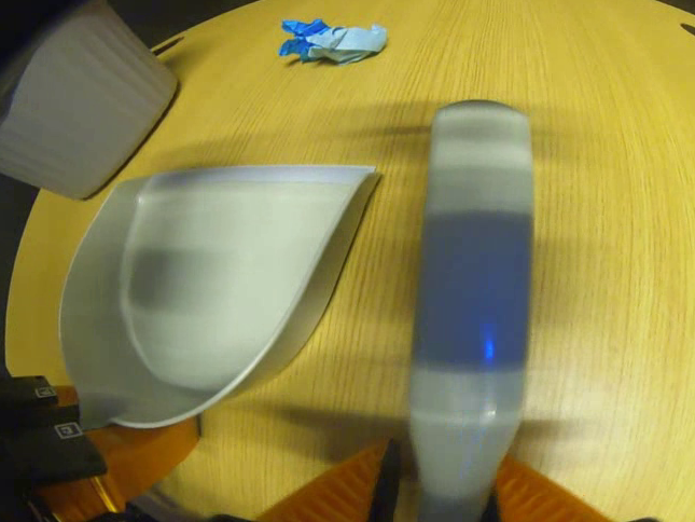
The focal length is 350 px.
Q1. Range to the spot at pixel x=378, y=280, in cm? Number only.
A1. 17.3

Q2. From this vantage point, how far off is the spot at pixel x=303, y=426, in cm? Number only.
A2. 16.2

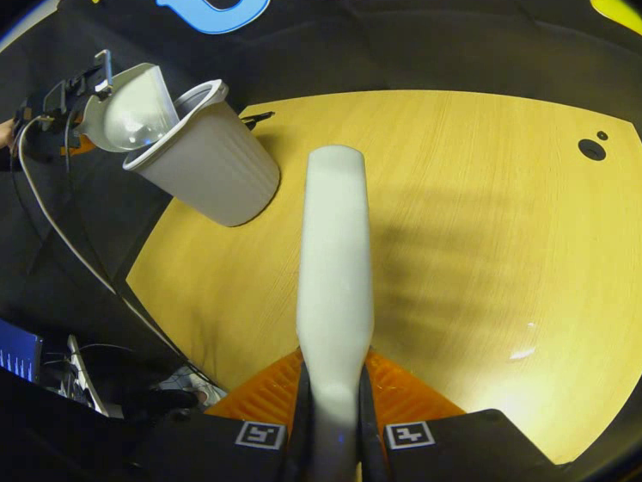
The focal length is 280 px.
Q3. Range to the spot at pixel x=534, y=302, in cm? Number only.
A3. 24.9

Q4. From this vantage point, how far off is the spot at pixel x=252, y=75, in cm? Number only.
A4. 63.0

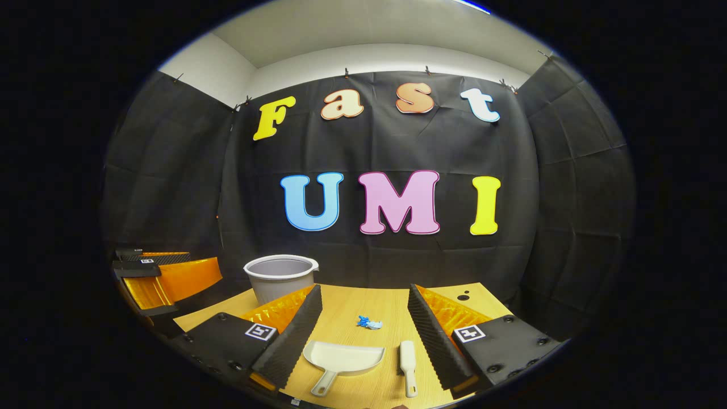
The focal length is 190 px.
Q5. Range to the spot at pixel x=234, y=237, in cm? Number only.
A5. 85.2

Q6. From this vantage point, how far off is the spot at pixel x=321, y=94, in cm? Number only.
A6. 84.9

